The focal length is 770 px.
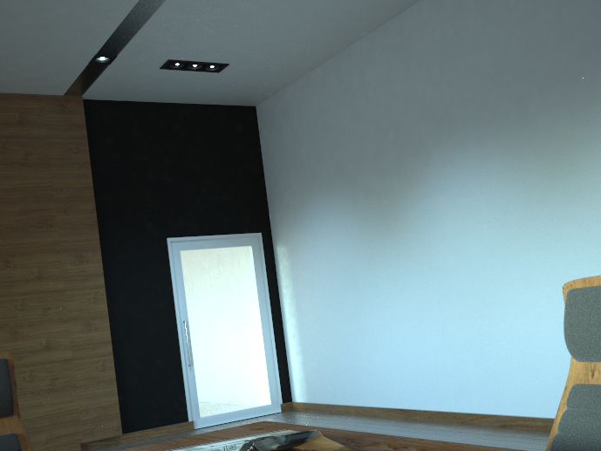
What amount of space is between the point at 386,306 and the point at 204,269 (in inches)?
95.3

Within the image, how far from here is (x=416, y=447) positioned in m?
1.66

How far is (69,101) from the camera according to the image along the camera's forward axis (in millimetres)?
8315

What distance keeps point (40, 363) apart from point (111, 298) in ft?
3.32

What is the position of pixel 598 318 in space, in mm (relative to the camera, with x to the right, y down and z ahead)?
(709, 221, 1812)

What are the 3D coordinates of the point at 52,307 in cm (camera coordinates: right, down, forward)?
(-252, 84, 785)

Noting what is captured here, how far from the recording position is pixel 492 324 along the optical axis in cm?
629

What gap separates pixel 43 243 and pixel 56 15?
2536 millimetres

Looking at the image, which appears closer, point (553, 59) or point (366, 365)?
point (553, 59)

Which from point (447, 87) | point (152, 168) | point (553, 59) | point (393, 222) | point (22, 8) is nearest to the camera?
point (553, 59)

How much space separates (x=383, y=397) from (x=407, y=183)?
2.15 m

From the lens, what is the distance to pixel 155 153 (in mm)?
8816

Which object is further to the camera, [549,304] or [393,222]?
[393,222]

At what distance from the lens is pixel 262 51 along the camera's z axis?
303 inches

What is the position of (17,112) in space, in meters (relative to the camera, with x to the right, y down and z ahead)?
(-2.87, -1.14, 8.03)

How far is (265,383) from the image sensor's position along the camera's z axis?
29.7 ft

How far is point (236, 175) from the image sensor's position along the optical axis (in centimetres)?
930

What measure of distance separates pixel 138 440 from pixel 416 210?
12.6 feet

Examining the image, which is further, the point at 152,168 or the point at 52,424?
the point at 152,168

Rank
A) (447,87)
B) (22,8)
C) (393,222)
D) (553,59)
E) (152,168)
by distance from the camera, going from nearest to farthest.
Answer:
(553,59)
(22,8)
(447,87)
(393,222)
(152,168)

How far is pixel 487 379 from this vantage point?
6.36 meters

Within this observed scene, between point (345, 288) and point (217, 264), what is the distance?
1714 mm

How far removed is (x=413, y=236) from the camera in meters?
7.11
